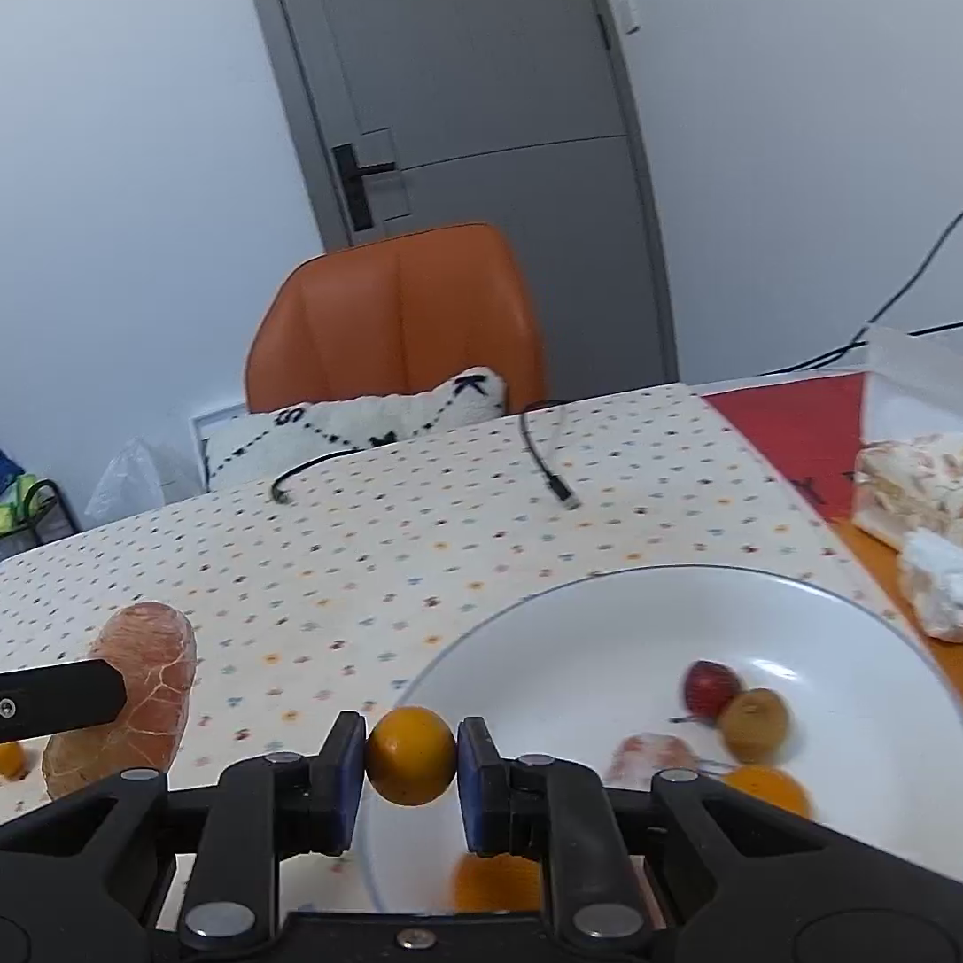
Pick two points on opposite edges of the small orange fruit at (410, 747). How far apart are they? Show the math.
Real size ~ 2.1 cm
Opposite edges: (410, 706), (410, 806)
Size in the image = 806 - 706 = 100 px
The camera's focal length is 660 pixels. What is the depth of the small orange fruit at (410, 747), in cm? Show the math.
Distance = focal length * real size / size in the image = 660 * 2.1 / 100 = 13.9 cm
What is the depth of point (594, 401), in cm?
56.0
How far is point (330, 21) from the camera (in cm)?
122.6
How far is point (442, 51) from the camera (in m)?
1.29
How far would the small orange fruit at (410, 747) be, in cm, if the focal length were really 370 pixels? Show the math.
Distance = focal length * real size / size in the image = 370 * 2.1 / 100 = 7.8 cm
